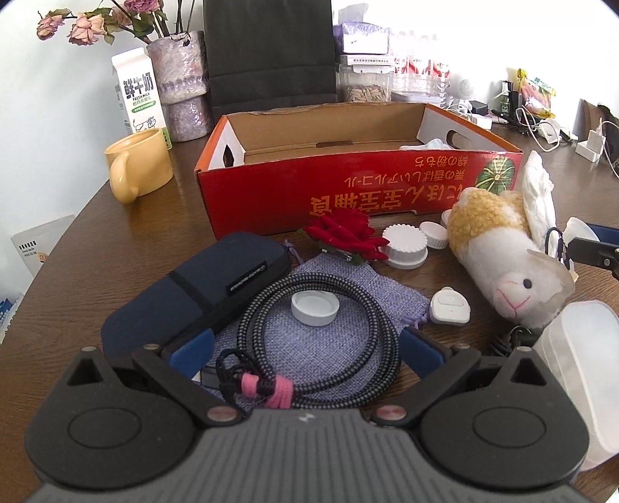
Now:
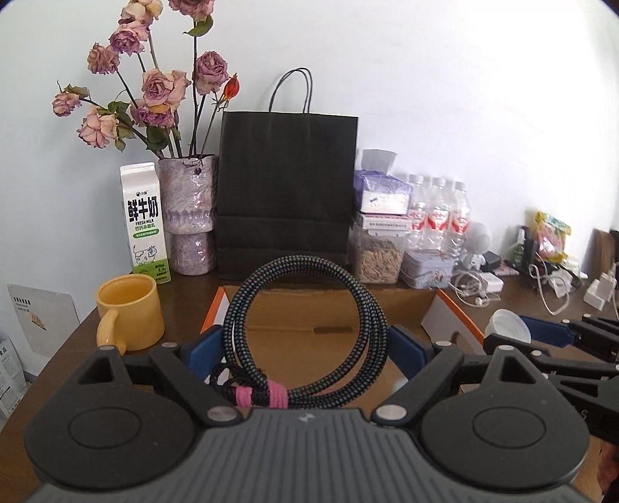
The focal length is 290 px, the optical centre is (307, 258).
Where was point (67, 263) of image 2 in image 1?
[66, 183]
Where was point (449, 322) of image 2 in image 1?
[442, 126]
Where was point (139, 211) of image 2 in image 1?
[135, 88]
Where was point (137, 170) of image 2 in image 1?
[128, 57]
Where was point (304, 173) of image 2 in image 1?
[286, 27]
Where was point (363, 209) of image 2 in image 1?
[345, 50]
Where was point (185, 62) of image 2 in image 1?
out of view
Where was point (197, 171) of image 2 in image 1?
[186, 43]
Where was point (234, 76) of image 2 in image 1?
out of view
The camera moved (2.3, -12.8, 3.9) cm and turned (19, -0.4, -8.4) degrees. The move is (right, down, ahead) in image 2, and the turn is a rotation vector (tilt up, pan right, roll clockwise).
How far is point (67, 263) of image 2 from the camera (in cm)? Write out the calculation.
Match in image 1: (66, 183)
Lens distortion: too large to triangulate
Depth by eye ≈ 64.7 cm
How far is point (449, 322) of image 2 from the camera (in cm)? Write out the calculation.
Match in image 1: (442, 126)
Lens distortion: too large to triangulate
Depth by eye ≈ 36.9 cm
